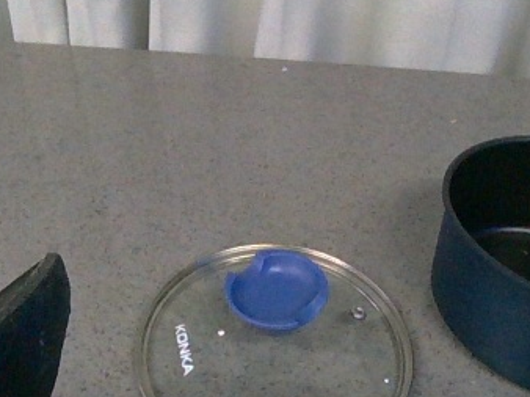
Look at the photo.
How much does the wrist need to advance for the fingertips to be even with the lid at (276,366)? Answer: About 18.2 centimetres, forward only.
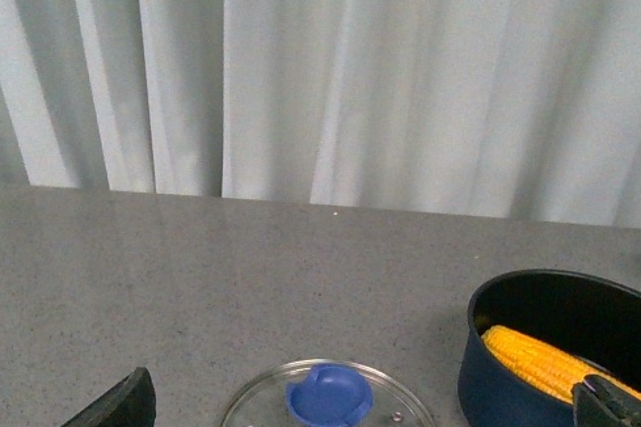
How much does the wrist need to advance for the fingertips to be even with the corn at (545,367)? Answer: About 21.7 centimetres, forward only.
